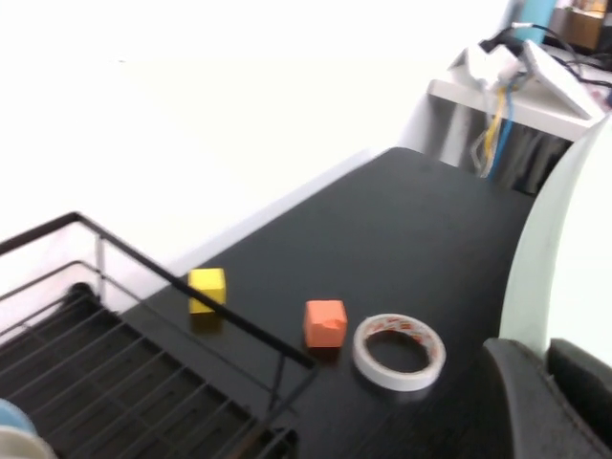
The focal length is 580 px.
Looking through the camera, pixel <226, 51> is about 696 millimetres away.
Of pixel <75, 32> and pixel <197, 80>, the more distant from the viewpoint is pixel <197, 80>.
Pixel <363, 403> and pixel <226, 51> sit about 436 millimetres from each other.
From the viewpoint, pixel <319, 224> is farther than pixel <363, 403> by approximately 288 millimetres.
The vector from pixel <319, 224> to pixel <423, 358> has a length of 298 millimetres.
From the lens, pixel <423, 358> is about 666 millimetres away.
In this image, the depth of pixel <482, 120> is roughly 1469 millimetres.
